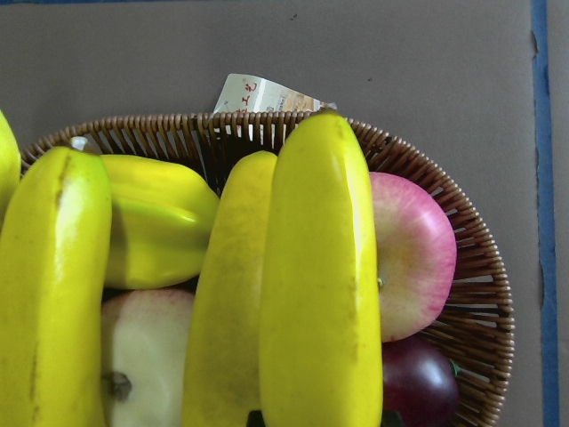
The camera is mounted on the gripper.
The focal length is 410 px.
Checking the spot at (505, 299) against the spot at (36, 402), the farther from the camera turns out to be the spot at (505, 299).
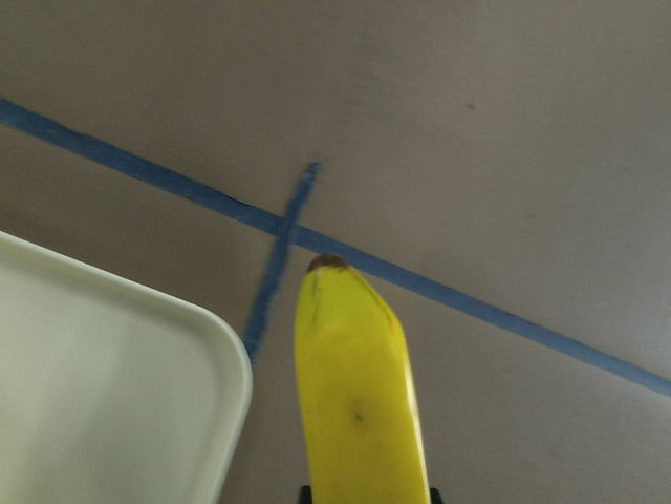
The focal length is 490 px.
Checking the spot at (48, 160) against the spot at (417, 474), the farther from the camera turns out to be the spot at (48, 160).
